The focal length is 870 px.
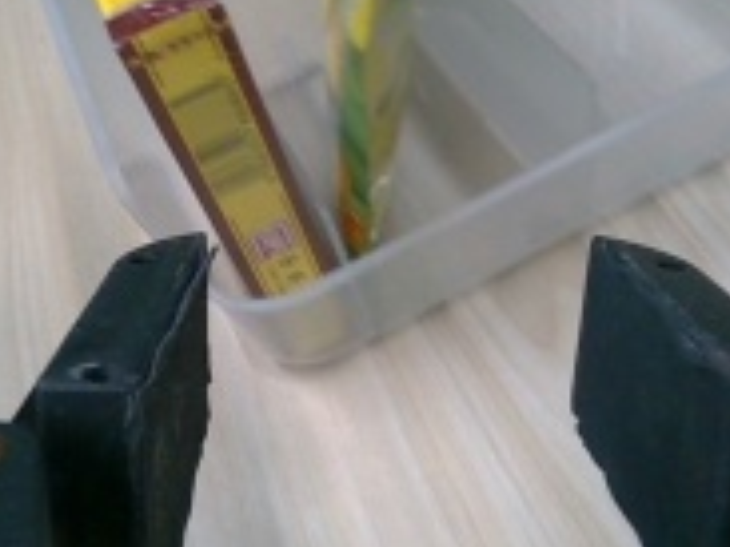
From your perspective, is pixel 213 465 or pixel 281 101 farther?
pixel 281 101

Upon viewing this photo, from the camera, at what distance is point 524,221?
247mm

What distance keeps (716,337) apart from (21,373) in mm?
255

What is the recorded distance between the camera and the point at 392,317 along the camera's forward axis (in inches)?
10.08

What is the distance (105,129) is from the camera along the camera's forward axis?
0.214 m

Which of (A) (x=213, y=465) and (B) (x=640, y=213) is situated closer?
(A) (x=213, y=465)

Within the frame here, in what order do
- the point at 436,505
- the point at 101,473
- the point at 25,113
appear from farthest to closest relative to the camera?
the point at 25,113 > the point at 436,505 > the point at 101,473

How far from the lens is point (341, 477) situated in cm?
24.7

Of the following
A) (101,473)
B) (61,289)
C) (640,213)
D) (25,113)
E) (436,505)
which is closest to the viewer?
(101,473)

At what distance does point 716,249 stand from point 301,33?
168 mm

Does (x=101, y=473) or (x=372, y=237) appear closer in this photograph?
(x=101, y=473)

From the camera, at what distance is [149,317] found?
0.083 meters

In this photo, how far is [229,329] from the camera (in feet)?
0.924

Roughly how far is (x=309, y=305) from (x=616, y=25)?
0.588 ft

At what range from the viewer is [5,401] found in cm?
28.2

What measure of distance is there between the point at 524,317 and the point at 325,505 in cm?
8.1

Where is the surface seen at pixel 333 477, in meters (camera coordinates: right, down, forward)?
(-0.010, 0.057, 0.247)

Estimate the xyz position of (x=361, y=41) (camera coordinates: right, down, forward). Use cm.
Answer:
(-0.1, -5.0, 18.5)

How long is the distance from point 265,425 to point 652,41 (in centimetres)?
19.5

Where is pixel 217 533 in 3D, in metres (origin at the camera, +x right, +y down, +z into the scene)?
(-0.042, 0.073, 0.244)

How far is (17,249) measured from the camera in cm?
31.9

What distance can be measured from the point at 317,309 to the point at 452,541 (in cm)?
7.0

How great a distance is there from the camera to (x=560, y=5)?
33.5 centimetres
